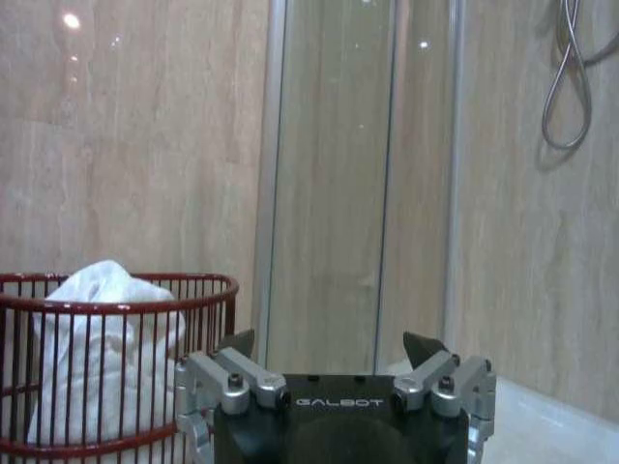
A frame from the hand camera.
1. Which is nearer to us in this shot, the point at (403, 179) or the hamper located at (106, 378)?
the hamper located at (106, 378)
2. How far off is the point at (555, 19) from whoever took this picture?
approx. 1.041 m
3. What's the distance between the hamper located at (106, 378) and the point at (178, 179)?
approx. 0.317 m
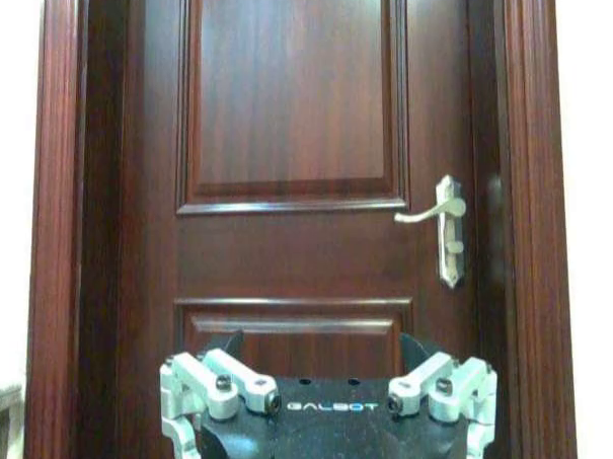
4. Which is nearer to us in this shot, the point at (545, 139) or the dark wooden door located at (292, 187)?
the point at (545, 139)
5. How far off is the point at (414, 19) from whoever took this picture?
approx. 0.616 m
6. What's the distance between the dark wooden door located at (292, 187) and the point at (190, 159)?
approx. 0.203 m
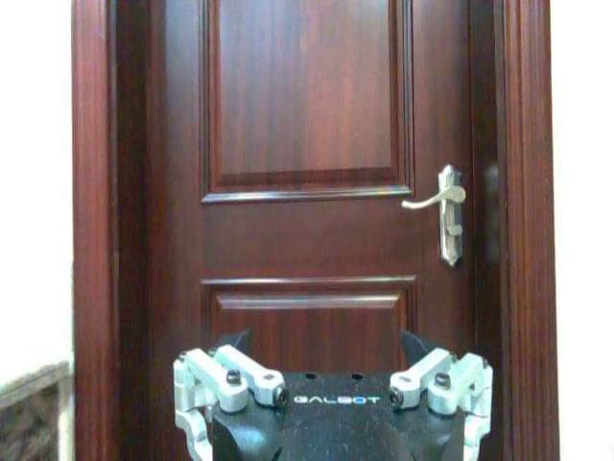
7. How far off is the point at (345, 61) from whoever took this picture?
approx. 0.640 m
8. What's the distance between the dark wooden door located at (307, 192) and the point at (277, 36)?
approx. 0.255 m
